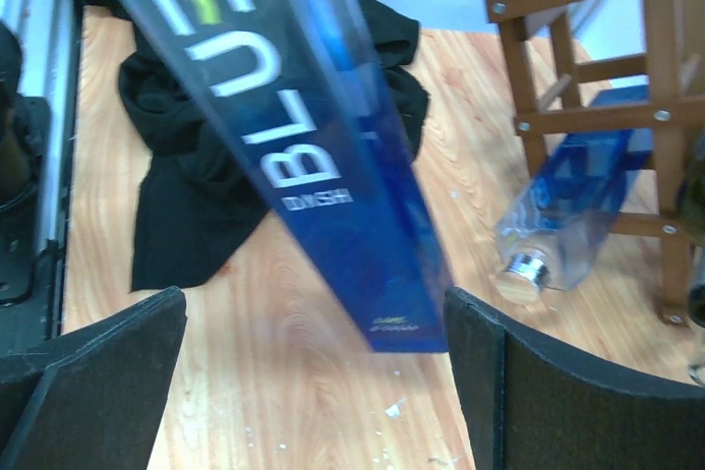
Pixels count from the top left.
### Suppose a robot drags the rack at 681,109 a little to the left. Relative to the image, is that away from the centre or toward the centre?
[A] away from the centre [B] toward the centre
B

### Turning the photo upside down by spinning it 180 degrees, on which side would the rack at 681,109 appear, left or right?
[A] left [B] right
A

